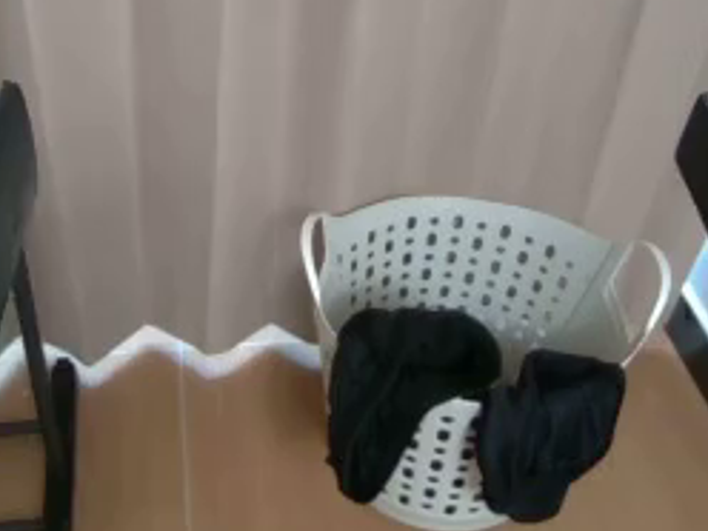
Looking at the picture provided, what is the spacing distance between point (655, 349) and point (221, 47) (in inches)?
36.97

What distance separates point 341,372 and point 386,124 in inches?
13.62

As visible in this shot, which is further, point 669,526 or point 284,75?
point 669,526

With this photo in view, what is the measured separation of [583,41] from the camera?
1196 mm

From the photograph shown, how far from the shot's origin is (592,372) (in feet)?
3.685

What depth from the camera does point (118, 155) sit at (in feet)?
4.001

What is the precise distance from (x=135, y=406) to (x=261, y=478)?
227 mm

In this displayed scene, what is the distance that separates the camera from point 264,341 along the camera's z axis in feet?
4.979

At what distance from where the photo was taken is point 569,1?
1.147m

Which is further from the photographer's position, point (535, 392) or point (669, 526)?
point (669, 526)

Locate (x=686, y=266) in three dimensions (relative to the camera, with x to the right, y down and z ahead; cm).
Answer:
(53.0, -0.1, 153.6)

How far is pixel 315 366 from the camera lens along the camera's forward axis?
1.513 m

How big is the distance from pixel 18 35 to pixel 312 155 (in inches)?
16.52

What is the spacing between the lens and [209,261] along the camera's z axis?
1.330 m

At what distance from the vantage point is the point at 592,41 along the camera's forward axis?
119.9 cm

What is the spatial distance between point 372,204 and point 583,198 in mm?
326

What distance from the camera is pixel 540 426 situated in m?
1.078

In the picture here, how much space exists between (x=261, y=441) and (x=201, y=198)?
1.270 ft

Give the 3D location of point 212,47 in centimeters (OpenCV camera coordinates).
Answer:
(-16.9, -26.0, 107.7)

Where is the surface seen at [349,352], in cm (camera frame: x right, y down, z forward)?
(-0.8, 9.9, 110.0)
